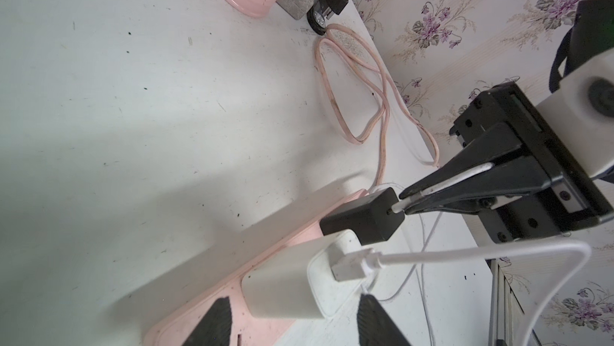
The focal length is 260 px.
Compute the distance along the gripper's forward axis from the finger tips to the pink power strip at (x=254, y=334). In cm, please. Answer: 2.7 centimetres forward.
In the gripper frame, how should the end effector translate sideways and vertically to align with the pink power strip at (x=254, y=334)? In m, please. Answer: Go 0.024 metres to the left and 0.059 metres down.
